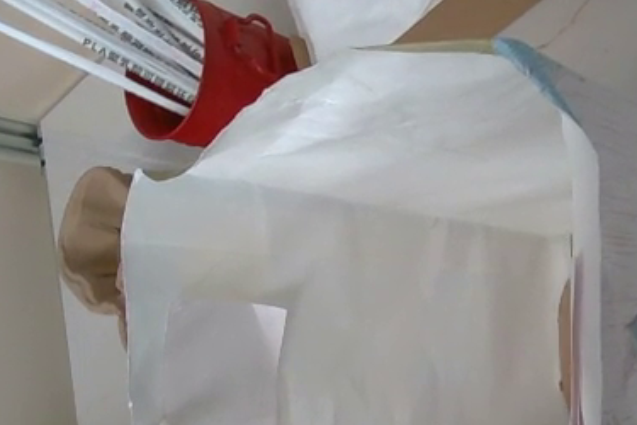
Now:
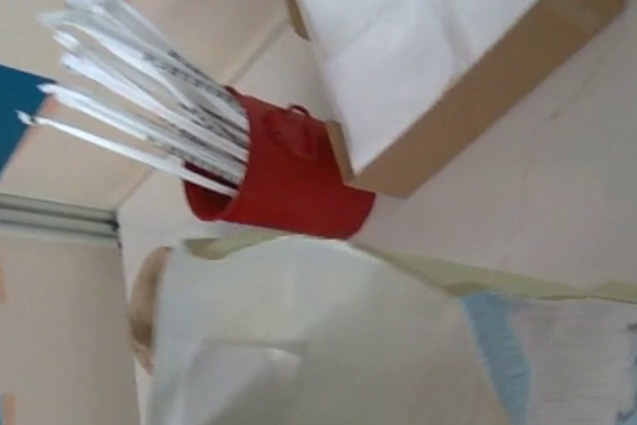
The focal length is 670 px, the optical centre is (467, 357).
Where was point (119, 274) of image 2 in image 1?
[43, 195]
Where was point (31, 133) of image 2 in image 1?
out of view
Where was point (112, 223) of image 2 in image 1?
[33, 137]
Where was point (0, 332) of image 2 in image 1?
out of view
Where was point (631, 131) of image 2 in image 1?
[624, 69]
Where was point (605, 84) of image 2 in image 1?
[599, 16]
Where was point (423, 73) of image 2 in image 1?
out of view
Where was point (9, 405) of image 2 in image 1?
out of view
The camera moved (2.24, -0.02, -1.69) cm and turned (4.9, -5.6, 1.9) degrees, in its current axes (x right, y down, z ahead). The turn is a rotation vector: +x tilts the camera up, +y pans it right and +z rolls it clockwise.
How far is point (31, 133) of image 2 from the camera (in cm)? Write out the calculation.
In image 1: out of view, so can't triangulate
Estimated depth ≈ 73.5 cm
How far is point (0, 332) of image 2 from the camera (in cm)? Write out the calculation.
In image 1: out of view, so can't triangulate
Estimated depth ≈ 81.8 cm
